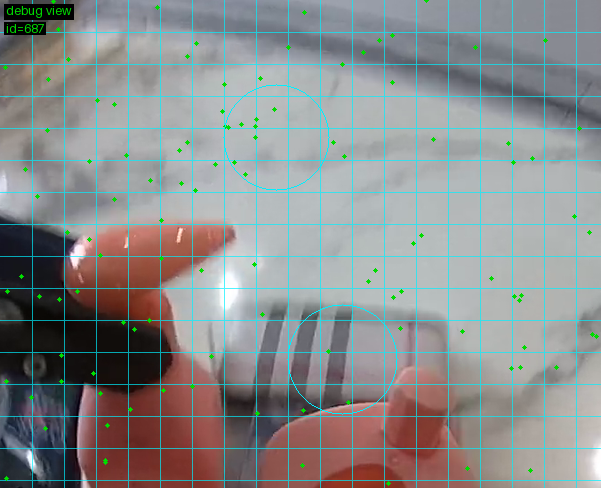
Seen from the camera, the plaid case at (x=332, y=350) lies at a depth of 31cm.
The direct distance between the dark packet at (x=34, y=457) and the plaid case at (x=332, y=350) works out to 15cm.
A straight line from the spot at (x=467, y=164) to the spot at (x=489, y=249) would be 10cm long.
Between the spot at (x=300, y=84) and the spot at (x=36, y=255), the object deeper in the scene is the spot at (x=300, y=84).
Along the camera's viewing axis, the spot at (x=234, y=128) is 53cm out.
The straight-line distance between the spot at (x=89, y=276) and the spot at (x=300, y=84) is 48cm.
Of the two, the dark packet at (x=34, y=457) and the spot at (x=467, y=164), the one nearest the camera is the dark packet at (x=34, y=457).
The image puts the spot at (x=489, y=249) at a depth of 40cm.
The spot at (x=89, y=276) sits 14cm from the camera.
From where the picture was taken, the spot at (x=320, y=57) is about 170cm away.
